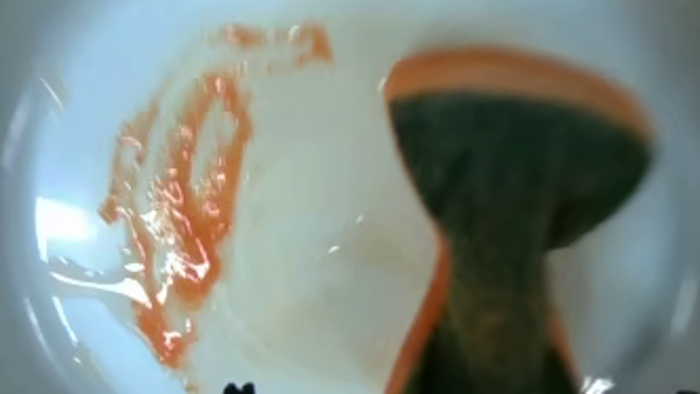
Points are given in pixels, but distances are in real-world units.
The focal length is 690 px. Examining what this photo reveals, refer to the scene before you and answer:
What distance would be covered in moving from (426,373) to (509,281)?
0.104ft

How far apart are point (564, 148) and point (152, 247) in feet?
0.336

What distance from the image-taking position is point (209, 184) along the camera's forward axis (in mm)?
166

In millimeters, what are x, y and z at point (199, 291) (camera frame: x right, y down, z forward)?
(-36, 23, 177)

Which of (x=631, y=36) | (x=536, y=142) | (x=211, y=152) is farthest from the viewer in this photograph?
(x=211, y=152)

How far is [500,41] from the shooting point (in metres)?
0.147

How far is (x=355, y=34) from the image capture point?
0.150 meters

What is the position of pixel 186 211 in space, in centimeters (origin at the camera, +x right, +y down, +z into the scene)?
(-3.7, 0.3, 16.9)

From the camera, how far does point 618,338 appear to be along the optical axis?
0.171 meters

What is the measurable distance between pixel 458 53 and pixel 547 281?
0.053 metres

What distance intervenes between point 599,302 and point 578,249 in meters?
0.017

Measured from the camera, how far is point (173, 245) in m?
0.173

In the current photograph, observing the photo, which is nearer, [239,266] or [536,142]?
[536,142]

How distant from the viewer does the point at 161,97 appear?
0.160 m

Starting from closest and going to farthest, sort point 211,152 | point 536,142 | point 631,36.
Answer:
1. point 536,142
2. point 631,36
3. point 211,152

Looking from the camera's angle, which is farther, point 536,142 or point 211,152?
point 211,152

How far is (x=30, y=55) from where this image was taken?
15.9 centimetres

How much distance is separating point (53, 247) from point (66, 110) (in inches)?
1.34

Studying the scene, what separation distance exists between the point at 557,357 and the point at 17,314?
0.414 feet

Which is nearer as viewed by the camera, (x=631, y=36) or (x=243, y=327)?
(x=631, y=36)

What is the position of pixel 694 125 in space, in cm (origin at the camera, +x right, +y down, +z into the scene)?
(7.9, -1.7, 14.6)

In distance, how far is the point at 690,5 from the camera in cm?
13.8

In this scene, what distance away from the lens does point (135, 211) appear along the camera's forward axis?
0.171 metres
